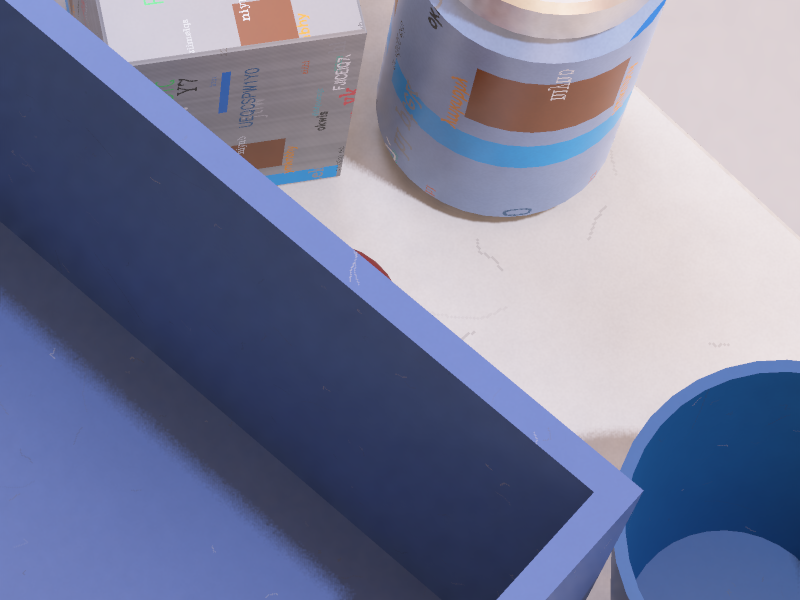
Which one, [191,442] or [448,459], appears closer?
[448,459]

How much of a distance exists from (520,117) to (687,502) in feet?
0.334

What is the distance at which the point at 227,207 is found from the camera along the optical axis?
1.953ft

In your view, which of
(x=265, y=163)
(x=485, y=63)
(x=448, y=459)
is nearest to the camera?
(x=448, y=459)

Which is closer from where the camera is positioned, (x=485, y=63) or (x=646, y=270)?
(x=485, y=63)

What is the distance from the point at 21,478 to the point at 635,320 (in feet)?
0.535

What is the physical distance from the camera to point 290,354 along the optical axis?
63.1 centimetres

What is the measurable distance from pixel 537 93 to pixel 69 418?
142 millimetres

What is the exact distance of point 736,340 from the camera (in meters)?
0.718

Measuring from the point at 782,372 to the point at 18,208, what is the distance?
0.195 m

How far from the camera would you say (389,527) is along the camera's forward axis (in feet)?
2.187

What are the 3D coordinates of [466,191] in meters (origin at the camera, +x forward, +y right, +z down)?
(0.709, 0.017, -0.028)

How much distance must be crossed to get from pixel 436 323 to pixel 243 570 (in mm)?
123

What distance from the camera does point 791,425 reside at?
0.650m

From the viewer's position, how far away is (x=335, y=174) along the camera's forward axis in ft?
2.374

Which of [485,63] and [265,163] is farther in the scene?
[265,163]

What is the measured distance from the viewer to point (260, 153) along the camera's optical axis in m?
0.703

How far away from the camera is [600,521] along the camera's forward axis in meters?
0.564

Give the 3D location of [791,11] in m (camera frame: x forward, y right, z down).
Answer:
(1.589, 0.225, -0.166)

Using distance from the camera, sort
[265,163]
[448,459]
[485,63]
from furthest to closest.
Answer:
[265,163], [485,63], [448,459]

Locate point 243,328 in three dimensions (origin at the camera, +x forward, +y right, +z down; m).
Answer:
(0.640, -0.036, 0.007)

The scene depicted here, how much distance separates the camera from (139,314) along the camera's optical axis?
0.683 meters

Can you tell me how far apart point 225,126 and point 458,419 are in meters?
0.130
